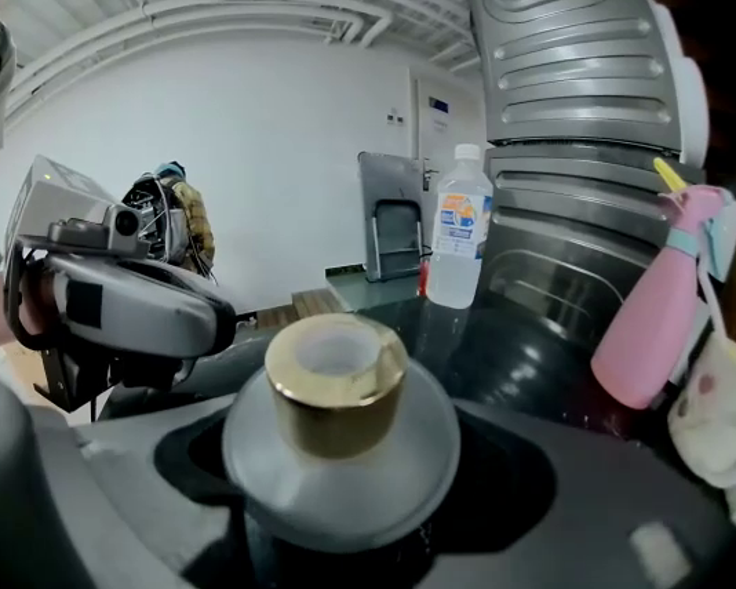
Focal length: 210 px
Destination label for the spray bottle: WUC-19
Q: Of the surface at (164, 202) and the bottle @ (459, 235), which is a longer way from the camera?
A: surface at (164, 202)
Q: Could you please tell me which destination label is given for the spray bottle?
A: The destination label for the spray bottle is WUC-19.
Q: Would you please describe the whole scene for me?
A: A translucent object with a shiny gold collar is in the foreground, close to the camera. Behind it are a clear bottle with a blue and orange label, a pink spray bottle and ridged grey panels, with robotic equipment on the left. A person in a plaid top is in the background, near a white wall with pipes overhead.
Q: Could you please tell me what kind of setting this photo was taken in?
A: An indoor room with white walls.
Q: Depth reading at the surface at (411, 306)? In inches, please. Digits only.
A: 10.7
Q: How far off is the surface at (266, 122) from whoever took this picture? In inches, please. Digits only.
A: 48.3
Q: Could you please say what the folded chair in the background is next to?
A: The folded chair is leaning upright against a grey panel by the wall.
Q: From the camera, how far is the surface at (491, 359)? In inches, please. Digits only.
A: 7.2
